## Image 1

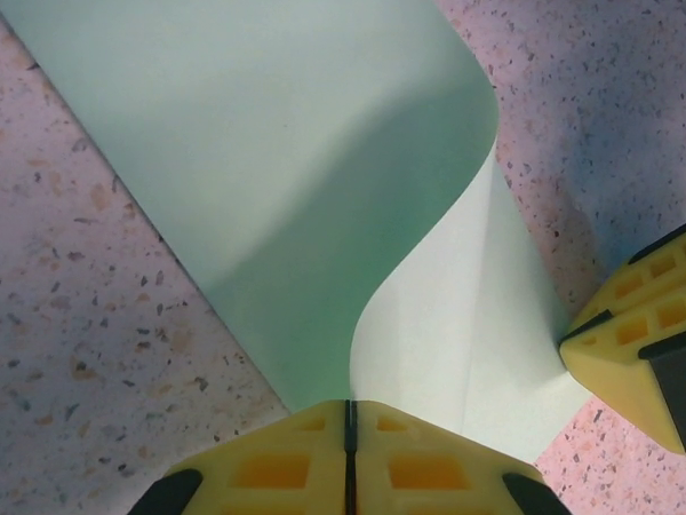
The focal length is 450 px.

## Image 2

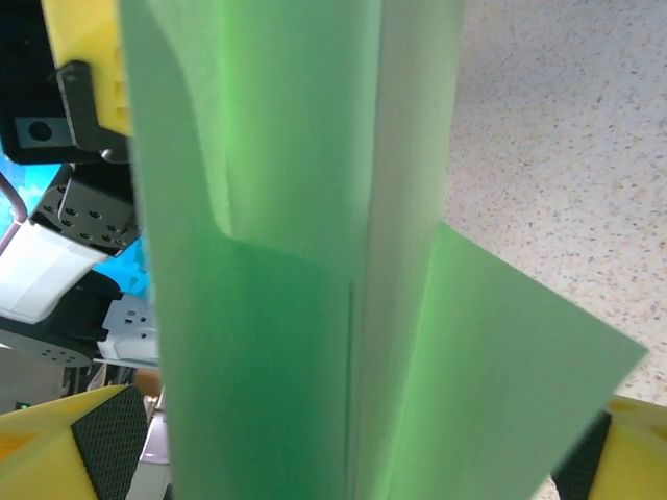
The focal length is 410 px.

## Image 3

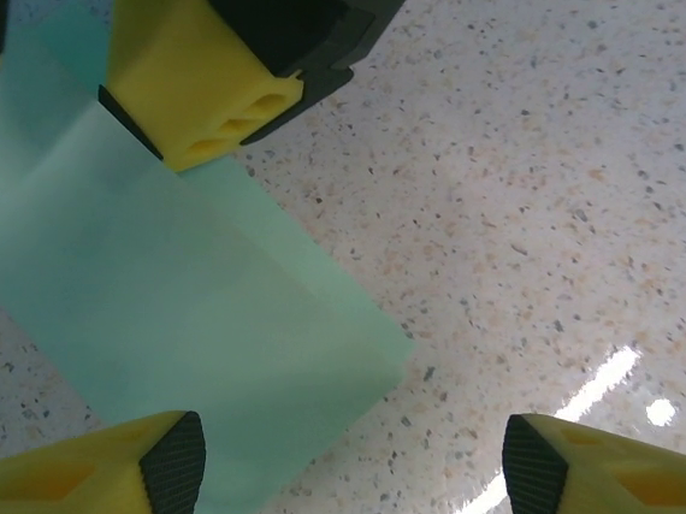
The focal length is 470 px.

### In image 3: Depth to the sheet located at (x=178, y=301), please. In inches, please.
6.5 in

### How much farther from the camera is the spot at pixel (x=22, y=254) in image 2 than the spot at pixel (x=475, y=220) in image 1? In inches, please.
6.5 in

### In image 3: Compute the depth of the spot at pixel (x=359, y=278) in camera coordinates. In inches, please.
6.5 in

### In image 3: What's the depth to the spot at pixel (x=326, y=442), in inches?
6.2 in

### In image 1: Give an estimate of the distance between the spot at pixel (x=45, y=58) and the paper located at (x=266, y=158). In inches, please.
1.9 in

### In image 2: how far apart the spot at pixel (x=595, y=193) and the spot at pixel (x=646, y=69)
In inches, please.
3.4 in

